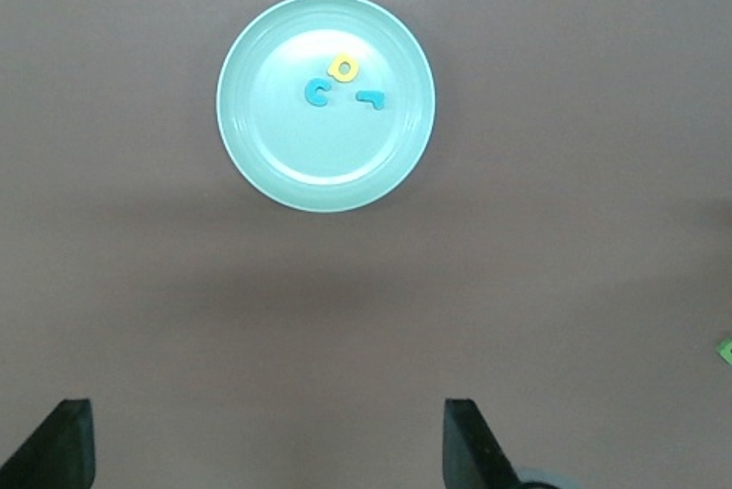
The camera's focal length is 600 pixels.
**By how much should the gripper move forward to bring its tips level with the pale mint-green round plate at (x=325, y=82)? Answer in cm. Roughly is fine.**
39 cm or so.

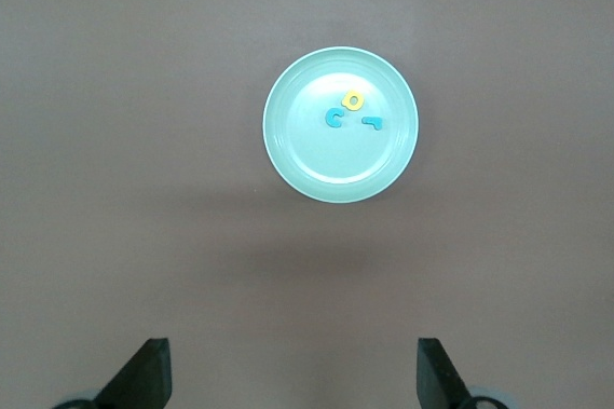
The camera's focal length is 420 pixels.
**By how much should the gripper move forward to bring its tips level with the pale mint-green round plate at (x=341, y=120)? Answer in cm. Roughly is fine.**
39 cm or so.

